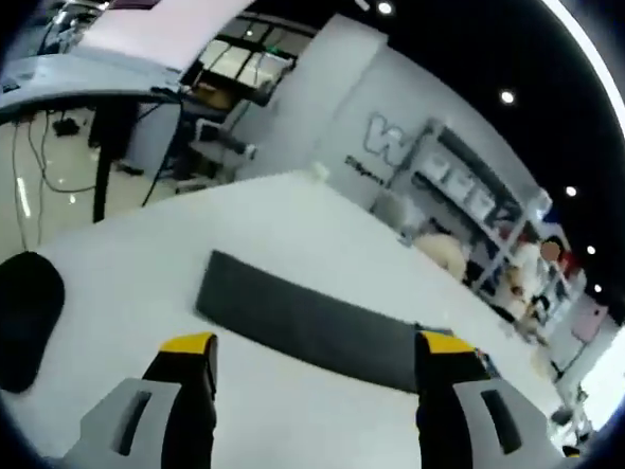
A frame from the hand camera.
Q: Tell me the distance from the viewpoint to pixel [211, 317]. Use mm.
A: 157 mm
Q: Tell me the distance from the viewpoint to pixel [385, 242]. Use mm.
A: 706 mm
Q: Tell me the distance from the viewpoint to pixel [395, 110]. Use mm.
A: 2260 mm
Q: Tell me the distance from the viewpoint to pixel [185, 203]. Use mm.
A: 268 mm
